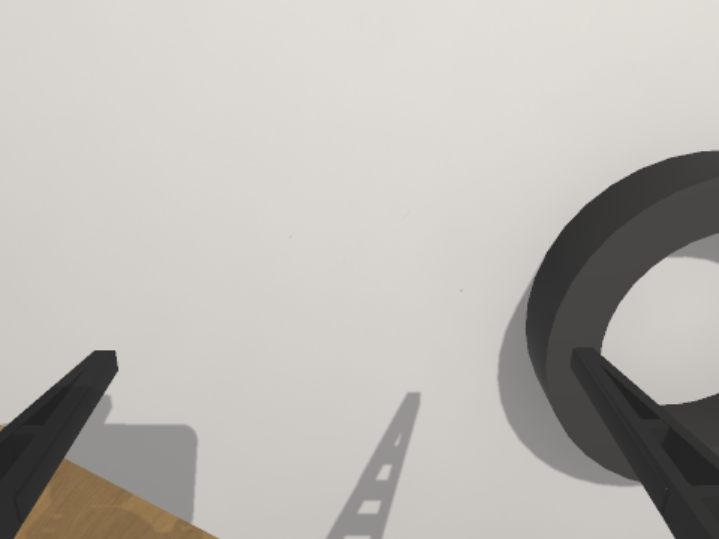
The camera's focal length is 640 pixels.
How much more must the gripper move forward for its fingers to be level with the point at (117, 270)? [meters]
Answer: 0.073 m
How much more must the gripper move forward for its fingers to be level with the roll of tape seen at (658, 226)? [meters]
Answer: 0.049 m
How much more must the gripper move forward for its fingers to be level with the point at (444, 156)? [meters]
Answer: 0.073 m
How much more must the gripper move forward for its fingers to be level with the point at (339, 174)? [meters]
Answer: 0.073 m
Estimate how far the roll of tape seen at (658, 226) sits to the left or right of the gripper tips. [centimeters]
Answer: 8.6 cm right
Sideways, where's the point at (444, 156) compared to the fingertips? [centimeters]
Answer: 2.9 cm right
